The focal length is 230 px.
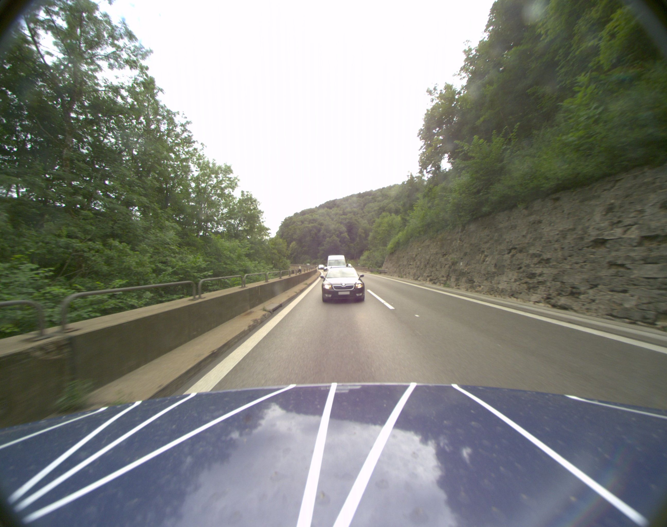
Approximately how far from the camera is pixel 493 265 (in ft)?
34.2

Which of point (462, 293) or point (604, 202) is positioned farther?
point (462, 293)

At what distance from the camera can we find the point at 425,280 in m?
17.2

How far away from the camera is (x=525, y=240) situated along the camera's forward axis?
29.7ft

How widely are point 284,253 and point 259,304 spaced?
116 ft

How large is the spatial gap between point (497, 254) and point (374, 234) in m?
62.0

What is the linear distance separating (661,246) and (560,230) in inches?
106

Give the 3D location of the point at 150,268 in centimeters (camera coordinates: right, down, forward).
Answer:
(-825, 10, 1049)

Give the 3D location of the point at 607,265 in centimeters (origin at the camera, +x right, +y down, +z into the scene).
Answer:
(706, 0, 607)

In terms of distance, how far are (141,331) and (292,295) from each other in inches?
353

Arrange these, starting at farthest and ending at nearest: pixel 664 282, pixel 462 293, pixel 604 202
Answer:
pixel 462 293, pixel 604 202, pixel 664 282

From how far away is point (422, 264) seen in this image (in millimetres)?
19156

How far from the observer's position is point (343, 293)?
9.03 m

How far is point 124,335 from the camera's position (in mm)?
3045

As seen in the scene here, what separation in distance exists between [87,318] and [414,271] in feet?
64.1

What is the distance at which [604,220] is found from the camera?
257 inches

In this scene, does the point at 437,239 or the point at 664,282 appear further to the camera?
the point at 437,239

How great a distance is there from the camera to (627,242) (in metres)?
5.83

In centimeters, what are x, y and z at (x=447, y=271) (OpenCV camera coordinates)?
(696, 30, 1451)

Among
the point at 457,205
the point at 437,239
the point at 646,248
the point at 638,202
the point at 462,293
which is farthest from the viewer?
the point at 437,239

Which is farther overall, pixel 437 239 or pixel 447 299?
pixel 437 239

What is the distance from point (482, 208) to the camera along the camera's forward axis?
12813 millimetres

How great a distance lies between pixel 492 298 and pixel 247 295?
9.66 metres
